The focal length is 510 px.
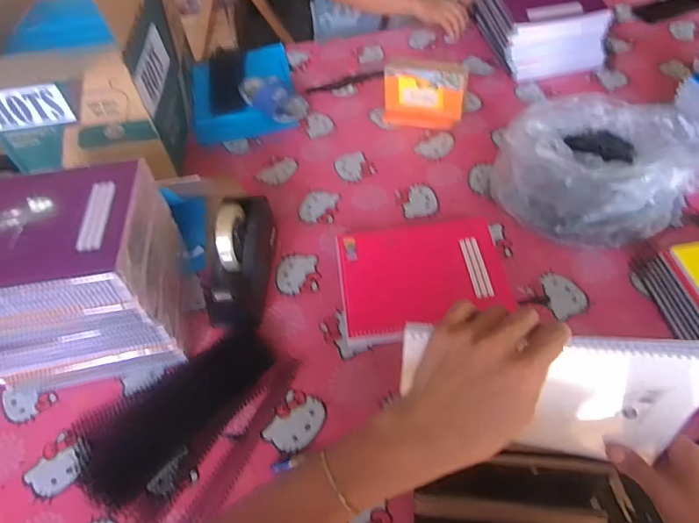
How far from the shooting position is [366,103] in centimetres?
114.0

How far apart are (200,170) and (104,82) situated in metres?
0.253

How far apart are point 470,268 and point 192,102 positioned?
2.480ft

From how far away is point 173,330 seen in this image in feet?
2.394

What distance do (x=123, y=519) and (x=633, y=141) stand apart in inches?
37.99

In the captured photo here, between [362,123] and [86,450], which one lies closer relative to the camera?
[86,450]

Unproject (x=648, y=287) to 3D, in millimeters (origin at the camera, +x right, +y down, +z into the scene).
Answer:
(451, 39, 763)

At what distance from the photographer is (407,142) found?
3.433ft

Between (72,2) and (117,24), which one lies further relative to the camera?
(72,2)

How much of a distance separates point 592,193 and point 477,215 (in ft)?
0.634

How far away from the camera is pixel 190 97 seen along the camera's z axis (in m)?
1.165

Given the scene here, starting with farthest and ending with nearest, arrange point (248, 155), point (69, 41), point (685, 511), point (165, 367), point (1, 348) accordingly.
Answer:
point (69, 41)
point (248, 155)
point (165, 367)
point (1, 348)
point (685, 511)

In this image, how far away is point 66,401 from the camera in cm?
76.3

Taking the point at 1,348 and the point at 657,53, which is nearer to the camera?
the point at 1,348

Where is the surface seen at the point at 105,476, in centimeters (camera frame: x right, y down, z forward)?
(-32.3, 28.4, 67.0)

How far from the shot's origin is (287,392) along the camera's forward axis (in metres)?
0.723

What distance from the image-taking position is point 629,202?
30.22 inches

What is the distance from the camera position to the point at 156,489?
65.5 centimetres

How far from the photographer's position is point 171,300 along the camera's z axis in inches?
29.45

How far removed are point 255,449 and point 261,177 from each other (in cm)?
54.0

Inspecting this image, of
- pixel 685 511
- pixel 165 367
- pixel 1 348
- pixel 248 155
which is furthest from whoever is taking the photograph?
pixel 248 155

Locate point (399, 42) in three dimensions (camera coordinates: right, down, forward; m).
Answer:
(0.131, -0.567, 1.309)

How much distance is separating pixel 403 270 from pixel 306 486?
488mm
